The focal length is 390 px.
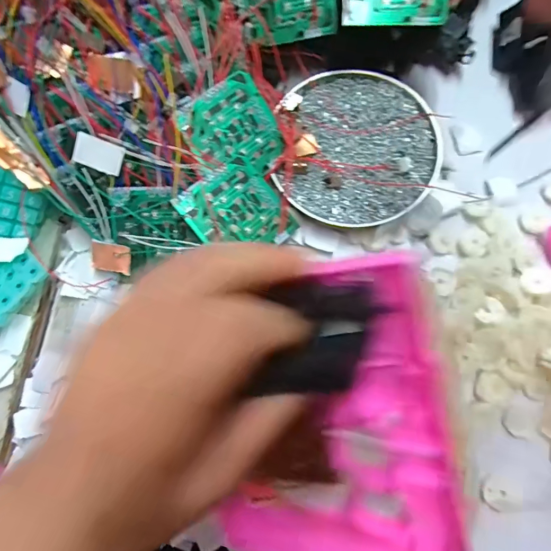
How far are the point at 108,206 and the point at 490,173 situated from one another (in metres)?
0.308

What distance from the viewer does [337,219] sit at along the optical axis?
0.316 meters

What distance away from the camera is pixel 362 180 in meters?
0.325

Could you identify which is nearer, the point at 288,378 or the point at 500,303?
the point at 288,378

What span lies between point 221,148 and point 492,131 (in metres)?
0.234

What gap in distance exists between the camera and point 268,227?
296mm

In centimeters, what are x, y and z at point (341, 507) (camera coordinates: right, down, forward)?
(3.7, 12.8, 21.7)

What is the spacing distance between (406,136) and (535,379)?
8.24 inches

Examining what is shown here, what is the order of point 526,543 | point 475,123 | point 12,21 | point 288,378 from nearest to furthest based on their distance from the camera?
point 288,378, point 12,21, point 526,543, point 475,123

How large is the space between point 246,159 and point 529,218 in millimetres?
232

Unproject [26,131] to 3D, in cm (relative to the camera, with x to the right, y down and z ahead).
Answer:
(-16.6, -9.6, 26.1)

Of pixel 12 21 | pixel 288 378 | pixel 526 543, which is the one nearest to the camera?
pixel 288 378

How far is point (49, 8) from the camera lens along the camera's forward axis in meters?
0.240

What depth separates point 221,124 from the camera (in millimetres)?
293

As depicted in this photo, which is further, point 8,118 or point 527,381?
point 527,381

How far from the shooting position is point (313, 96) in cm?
32.9

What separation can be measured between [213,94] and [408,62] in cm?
19.2

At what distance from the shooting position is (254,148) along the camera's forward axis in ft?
0.990

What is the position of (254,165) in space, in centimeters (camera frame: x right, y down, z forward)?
(-1.6, -8.4, 30.2)

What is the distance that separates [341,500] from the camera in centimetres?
21.8

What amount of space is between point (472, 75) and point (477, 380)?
0.269 m

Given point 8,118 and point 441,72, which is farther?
point 441,72

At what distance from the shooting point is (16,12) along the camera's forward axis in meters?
0.231
